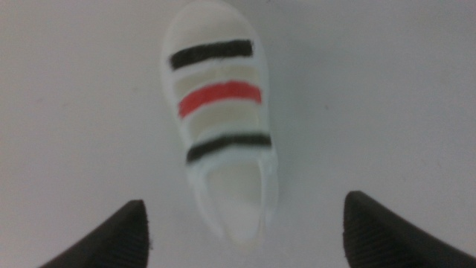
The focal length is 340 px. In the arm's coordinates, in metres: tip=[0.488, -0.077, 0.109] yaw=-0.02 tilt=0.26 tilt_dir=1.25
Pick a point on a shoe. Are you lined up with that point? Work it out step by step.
Shoe: at (221, 126)
Going straight down, the gripper lands at: (239, 176)
Offset right in the image ~ -0.008 m
Offset up in the image ~ 0.028 m
Image right, in the arm's axes = (cos(yaw), sin(yaw)) = (cos(-0.02), sin(-0.02)) = (1.000, -0.020)
Image up, in the arm's axes = (-sin(yaw), cos(yaw)) = (0.020, 1.000)
Move = offset right * image right + offset up * image up = -0.008 * (1.000, -0.020) + 0.028 * (0.020, 1.000) = (-0.007, 0.028) m
New position = tip + move = (0.488, -0.077) + (-0.007, 0.028) = (0.481, -0.049) m
Distance to move = sqrt((-0.007)**2 + 0.028**2) = 0.029 m
Lined up (within 0.02 m)? 0.029 >= 0.02, so no
